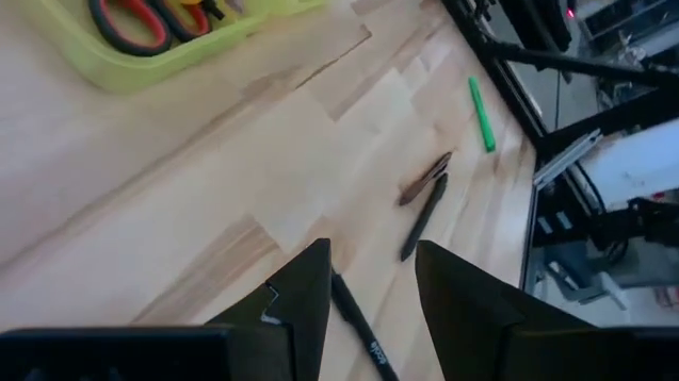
**Question:** Say the depth of the dark pen located at (356, 317). Use inches. Reply in plain English.
**Answer:** Approximately 9.9 inches.

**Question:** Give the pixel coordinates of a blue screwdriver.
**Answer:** I can't spot any blue screwdriver.

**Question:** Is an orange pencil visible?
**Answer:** No

**Question:** Give me the direct distance from pixel (497, 84) to pixel (448, 179). Use inches. Reply in plain English.
**Answer:** About 12.6 inches apart.

**Question:** does the camera sit more than 21 inches from pixel (388, 263)
**Answer:** No

